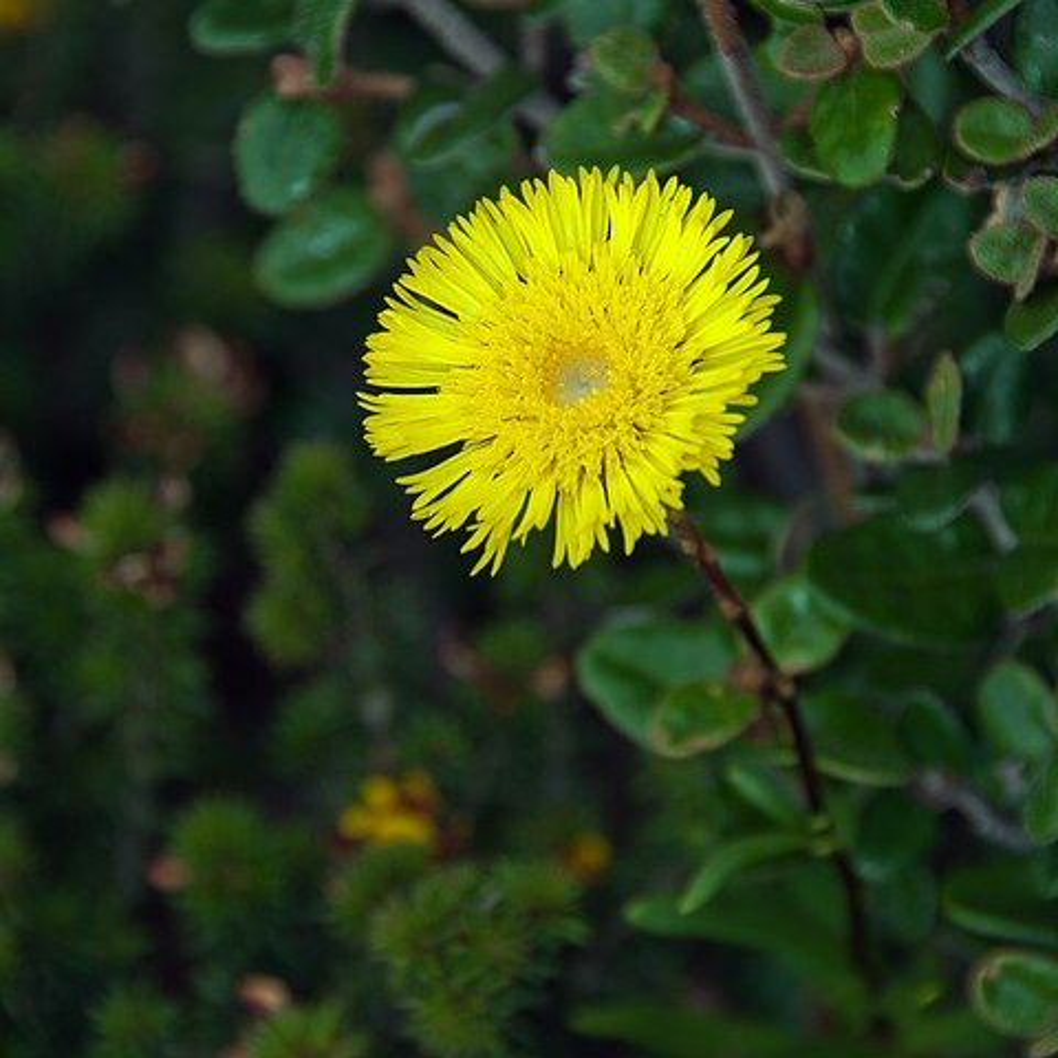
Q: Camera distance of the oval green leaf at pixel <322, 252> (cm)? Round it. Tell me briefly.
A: Estimated at 40cm.
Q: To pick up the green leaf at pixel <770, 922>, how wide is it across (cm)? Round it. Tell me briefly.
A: My estimate is 1cm.
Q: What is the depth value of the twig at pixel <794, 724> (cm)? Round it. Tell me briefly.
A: It's roughly 33cm from the lens.
